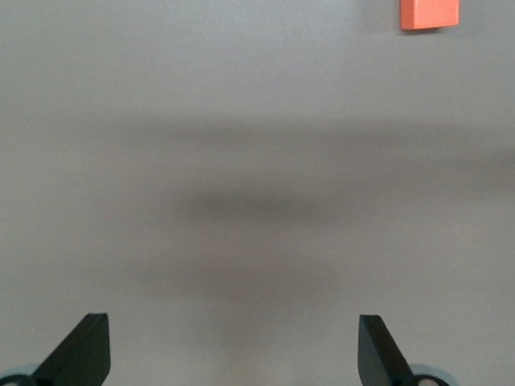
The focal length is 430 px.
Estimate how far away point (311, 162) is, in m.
0.554
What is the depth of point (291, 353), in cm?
64.1
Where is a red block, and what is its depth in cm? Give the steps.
Pixel: (429, 1)
Opposite edges: (400, 6), (458, 1)
Apparent span = √((458 - 400)² + (6 - 1)²) = 58 px
Actual span ≈ 6.1 cm
Distance = focal length × actual span / apparent span = 430 × 6.1 / 58 = 45.2 cm
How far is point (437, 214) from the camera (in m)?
0.574
